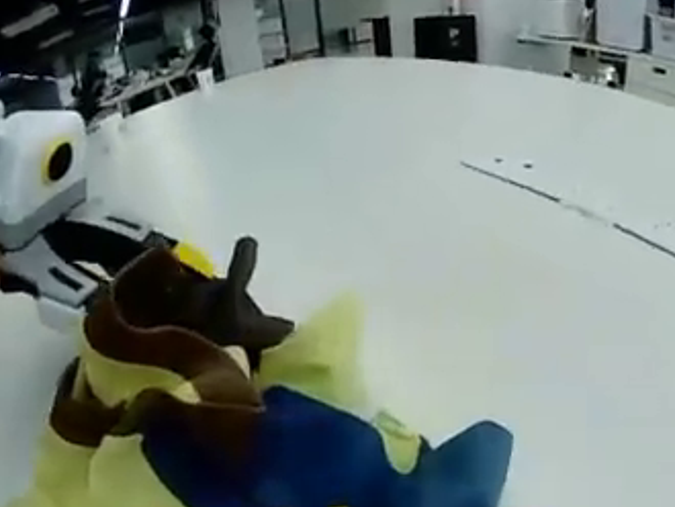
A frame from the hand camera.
i need the depth for the template @ <618, 219> -> ~11.7 inches
Please estimate how far the garment @ <332, 467> lies from the template @ <618, 219>. -> ~12.0 inches
What is the distance between the camera and the garment @ <332, 467>? -> ~4.9 inches
Measure how much further back the spot at pixel <162, 86> is relative to the spot at pixel <604, 152>. -> ~176.7 inches
Which object has the greater depth, the spot at pixel <442, 119> or the spot at pixel <639, 475>? -> the spot at pixel <442, 119>
depth of the spot at pixel <512, 395> -> ~7.1 inches
